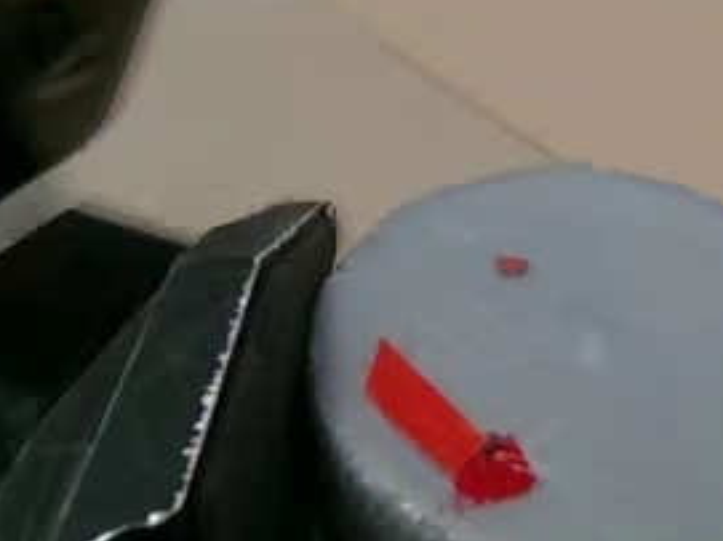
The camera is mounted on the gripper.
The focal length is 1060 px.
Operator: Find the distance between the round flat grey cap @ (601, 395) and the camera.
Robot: 3.1 inches
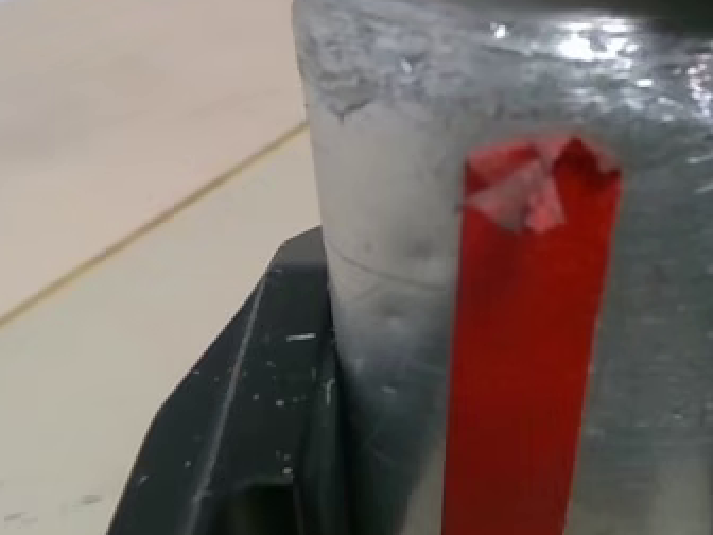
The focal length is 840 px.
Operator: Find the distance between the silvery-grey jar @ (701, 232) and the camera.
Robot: 2.1 inches
